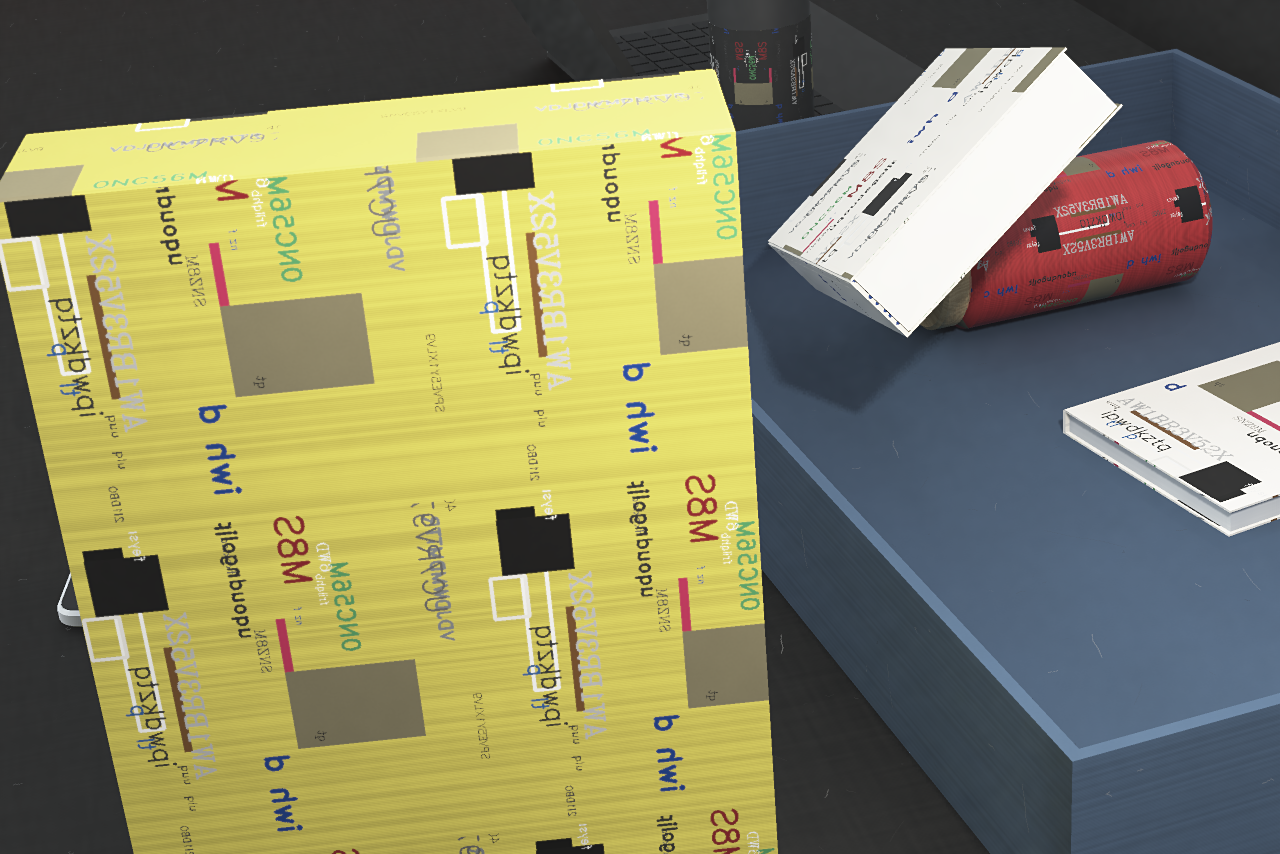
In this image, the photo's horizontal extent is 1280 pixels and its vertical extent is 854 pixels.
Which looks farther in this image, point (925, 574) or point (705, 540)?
point (925, 574)

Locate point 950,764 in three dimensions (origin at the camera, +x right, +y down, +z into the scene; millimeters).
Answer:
(110, 119, 770)

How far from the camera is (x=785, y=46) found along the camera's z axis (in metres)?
1.254

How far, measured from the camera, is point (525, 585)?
60.2cm

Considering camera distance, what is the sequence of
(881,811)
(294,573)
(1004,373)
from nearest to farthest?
1. (294,573)
2. (881,811)
3. (1004,373)

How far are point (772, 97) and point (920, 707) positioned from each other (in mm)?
561

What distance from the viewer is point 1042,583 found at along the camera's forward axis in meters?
0.901

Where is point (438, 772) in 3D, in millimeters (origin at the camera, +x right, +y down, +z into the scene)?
(-58, 100, 627)

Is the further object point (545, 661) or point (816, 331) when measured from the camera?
point (816, 331)

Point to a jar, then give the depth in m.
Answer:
(1091, 238), 1.099 m

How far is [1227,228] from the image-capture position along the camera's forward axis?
1.223 m

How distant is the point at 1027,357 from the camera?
3.588ft

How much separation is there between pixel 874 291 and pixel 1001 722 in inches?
10.37

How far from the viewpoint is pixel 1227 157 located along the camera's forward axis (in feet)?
4.098

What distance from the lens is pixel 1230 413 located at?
39.22 inches

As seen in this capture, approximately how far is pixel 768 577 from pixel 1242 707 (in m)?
0.276

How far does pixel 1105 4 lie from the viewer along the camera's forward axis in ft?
6.547

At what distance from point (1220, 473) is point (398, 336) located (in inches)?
19.56
